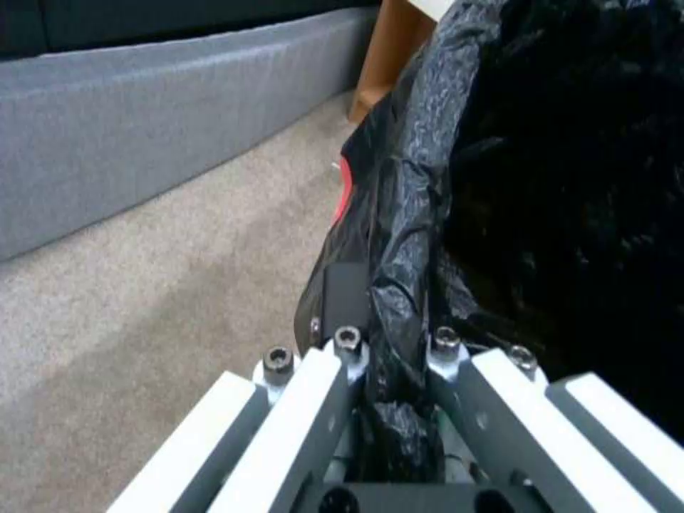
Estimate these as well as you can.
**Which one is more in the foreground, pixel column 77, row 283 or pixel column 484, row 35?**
Pixel column 484, row 35

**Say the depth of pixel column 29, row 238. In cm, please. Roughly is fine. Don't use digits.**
Forty-four centimetres

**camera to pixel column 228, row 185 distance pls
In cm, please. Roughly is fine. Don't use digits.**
Sixty-seven centimetres

